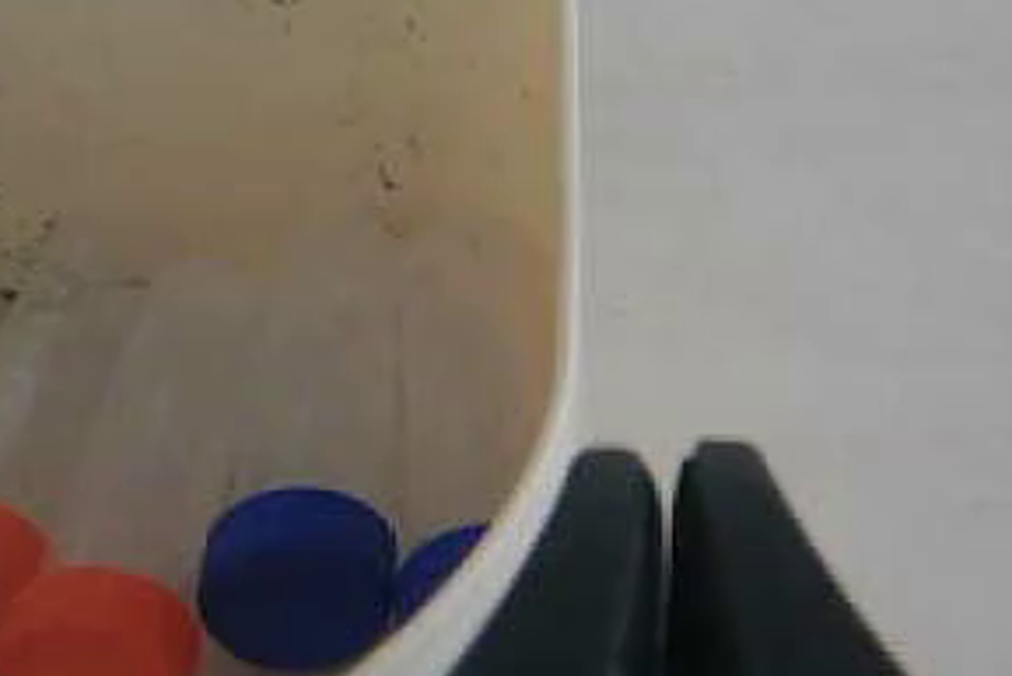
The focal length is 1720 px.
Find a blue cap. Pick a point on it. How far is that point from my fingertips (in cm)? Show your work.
Where the fingertips would meet: at (669, 568), depth: about 12.0 cm
Blue cap: at (299, 565), depth: about 29.9 cm
Ahead = object depth - fingertip depth = 29.9 - 12.0 = 17.9 cm
Right of the fingertips: about -6.5 cm
Down from the fingertips: about 4.7 cm
Distance = sqrt(ahead^2 + right^2 + down^2) = sqrt(17.9^2 + (-6.5)^2 + 4.7^2) = 19.6 cm
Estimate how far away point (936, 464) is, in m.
0.351
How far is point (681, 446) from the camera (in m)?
0.361
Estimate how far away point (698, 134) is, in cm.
45.0
